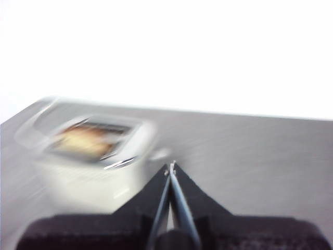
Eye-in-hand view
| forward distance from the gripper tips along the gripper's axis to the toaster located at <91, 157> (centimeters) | 31 |
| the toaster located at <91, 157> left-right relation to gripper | left |
